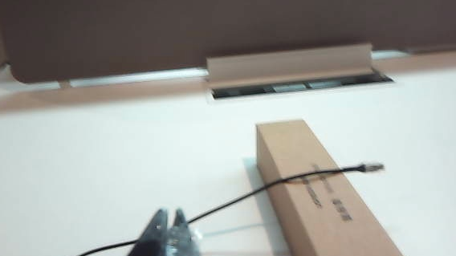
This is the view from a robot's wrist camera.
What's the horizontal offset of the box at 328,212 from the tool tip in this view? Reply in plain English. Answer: The lateral move that lines the hand up with the box at 328,212 is 119 mm to the right.
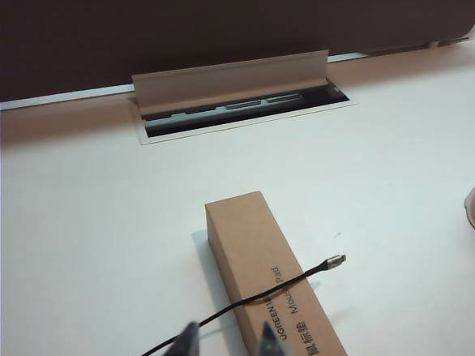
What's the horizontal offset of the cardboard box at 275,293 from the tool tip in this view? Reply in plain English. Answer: The lateral move that lines the hand up with the cardboard box at 275,293 is 15 mm to the right.
